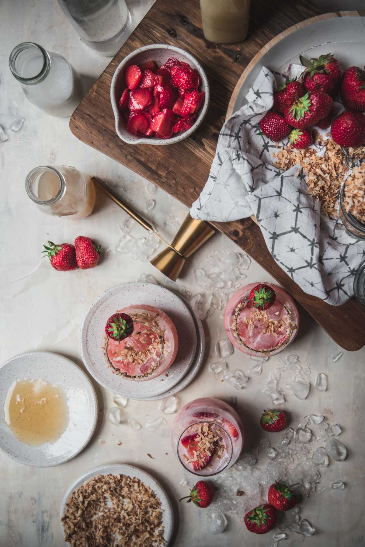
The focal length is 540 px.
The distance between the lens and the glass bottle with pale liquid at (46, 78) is 662 millimetres.
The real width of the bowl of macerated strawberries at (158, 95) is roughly 120 millimetres.
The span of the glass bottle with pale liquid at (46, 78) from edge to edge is 68 millimetres.
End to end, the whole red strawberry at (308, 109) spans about 50 millimetres.
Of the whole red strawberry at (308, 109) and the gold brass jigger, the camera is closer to the whole red strawberry.
